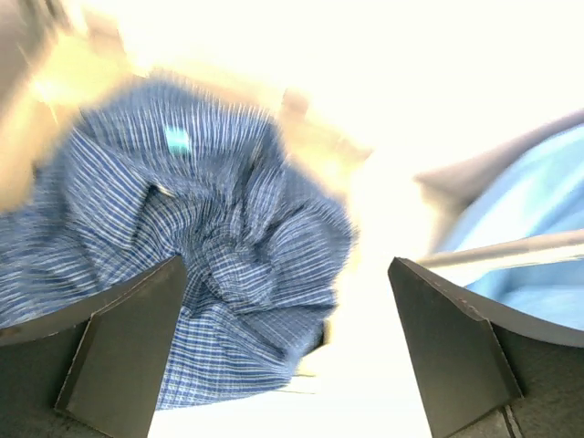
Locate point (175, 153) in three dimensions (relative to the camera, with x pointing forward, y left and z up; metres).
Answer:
(0.331, 0.110, 0.064)

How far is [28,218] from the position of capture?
279 millimetres

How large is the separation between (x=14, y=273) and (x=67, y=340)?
25.9cm

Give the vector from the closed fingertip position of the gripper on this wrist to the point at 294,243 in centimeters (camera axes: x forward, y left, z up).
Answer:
(20.6, -0.3, -0.1)

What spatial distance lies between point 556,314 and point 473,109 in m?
0.259

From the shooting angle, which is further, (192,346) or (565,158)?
(565,158)

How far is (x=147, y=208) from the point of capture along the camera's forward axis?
1.018 ft

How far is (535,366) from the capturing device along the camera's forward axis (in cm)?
6.3

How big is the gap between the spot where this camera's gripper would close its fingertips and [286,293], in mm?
196

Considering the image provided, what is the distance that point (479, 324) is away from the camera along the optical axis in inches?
3.23

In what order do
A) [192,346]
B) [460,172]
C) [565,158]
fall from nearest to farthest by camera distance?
[192,346]
[565,158]
[460,172]

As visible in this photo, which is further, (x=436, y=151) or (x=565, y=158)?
(x=436, y=151)

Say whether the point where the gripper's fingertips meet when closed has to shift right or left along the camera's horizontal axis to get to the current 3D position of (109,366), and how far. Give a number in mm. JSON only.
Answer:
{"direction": "left", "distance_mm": 44}

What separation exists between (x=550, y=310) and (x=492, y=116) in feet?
0.792

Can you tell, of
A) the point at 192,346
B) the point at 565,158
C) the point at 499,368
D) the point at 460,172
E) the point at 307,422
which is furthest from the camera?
the point at 460,172

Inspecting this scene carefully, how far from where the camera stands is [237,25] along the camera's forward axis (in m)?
0.389

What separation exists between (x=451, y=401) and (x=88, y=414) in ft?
0.301

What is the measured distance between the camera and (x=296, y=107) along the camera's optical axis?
450mm

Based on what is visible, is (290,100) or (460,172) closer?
(290,100)

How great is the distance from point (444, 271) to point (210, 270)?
0.800 feet

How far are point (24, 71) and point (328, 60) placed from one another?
0.339 m

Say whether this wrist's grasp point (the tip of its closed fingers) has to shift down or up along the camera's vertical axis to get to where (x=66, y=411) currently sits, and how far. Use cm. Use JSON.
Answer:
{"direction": "down", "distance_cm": 2.0}

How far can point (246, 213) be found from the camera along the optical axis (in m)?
0.343

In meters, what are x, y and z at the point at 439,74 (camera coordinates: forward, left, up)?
(0.388, -0.161, 0.163)

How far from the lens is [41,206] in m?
0.286

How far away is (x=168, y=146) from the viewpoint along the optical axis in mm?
330

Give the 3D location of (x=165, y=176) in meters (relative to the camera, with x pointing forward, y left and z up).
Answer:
(0.317, 0.114, 0.041)
